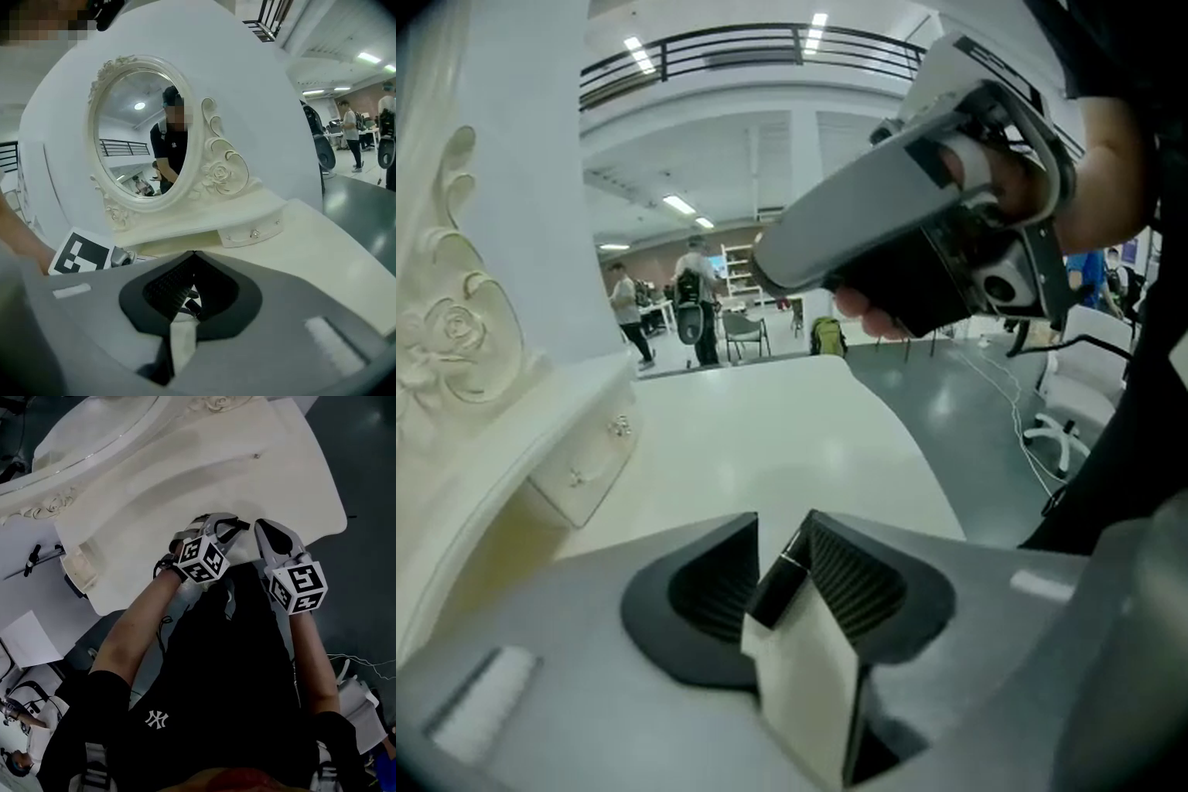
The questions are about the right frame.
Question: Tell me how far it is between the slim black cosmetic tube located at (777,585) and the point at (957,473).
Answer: about 1.39 m

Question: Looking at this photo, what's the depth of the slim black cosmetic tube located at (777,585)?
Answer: about 0.10 m

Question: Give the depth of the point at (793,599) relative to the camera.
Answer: about 0.10 m

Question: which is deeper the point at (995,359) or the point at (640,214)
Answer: the point at (640,214)

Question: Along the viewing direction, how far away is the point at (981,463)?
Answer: about 1.12 m

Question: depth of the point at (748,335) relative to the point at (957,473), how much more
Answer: about 1.55 m

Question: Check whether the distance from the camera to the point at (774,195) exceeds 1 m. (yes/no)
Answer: yes

